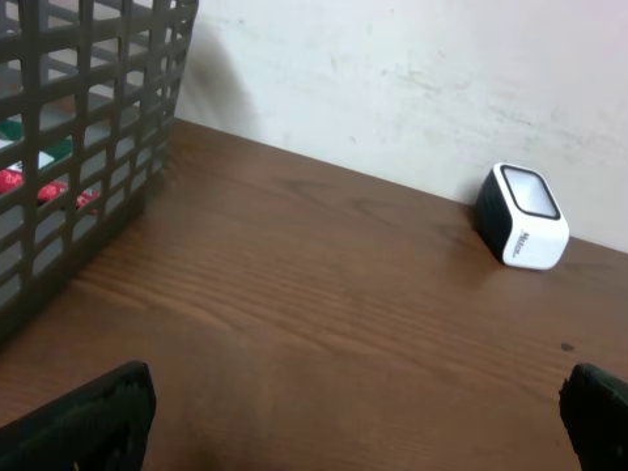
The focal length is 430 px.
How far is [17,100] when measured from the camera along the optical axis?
0.176m

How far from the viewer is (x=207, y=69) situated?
57.6 centimetres

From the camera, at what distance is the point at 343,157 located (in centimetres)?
61.6

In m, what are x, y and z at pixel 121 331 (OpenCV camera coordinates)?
(-0.128, 0.064, 0.296)

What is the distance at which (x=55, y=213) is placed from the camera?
26.2 centimetres

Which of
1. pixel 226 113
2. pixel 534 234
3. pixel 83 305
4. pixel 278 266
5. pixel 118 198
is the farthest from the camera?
pixel 226 113

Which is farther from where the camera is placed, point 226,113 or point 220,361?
point 226,113

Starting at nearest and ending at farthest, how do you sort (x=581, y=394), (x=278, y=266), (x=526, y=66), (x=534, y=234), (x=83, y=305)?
1. (x=581, y=394)
2. (x=83, y=305)
3. (x=278, y=266)
4. (x=534, y=234)
5. (x=526, y=66)

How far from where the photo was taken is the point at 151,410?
0.350 feet

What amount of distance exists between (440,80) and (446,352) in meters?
0.361

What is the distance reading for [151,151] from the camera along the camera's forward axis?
354mm

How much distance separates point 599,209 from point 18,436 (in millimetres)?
724

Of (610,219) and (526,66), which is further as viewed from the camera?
(610,219)

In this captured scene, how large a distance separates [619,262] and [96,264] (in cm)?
68.0

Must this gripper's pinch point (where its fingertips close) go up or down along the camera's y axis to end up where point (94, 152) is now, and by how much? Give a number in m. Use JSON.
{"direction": "up", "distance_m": 0.083}

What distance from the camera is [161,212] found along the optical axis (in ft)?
1.376

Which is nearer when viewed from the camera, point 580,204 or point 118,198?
point 118,198

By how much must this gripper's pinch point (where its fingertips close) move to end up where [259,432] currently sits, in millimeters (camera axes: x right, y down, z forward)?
(-40, 84, 163)

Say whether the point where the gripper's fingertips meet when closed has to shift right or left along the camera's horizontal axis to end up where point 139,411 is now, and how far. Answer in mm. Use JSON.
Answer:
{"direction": "left", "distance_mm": 47}

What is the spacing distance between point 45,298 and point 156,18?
0.635 feet

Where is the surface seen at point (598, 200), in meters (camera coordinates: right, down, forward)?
(0.429, -0.052, 0.599)

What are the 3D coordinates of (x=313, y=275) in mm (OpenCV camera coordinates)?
(0, 37, 397)

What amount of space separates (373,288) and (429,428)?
14.4cm

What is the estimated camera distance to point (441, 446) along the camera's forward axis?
27.7 centimetres

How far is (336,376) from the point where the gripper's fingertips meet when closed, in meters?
0.222

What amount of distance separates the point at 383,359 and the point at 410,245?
185mm

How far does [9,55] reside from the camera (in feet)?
0.537
